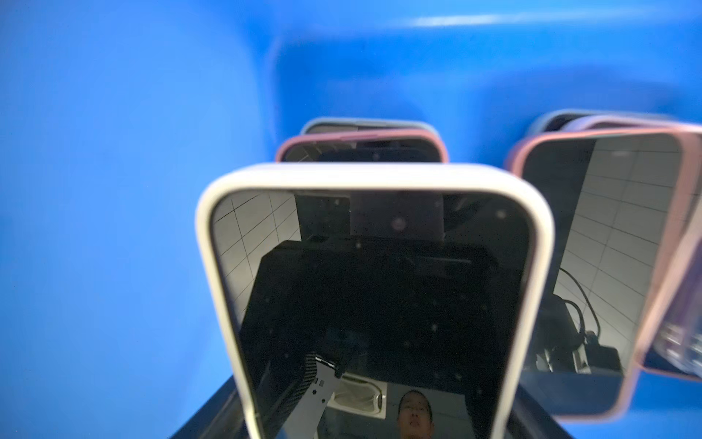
[INFO] true distance point x=626, y=355 to point x=262, y=89: 23.8 cm
[INFO] camera range to point x=412, y=27: 12.2 cm
[INFO] point x=595, y=49 ↔ point x=412, y=27 distance: 9.3 cm
[INFO] Euclidean distance point x=495, y=145 to point x=308, y=87: 10.6 cm
[INFO] depth of point x=595, y=49: 12.4 cm
[INFO] depth of point x=308, y=87: 13.0 cm
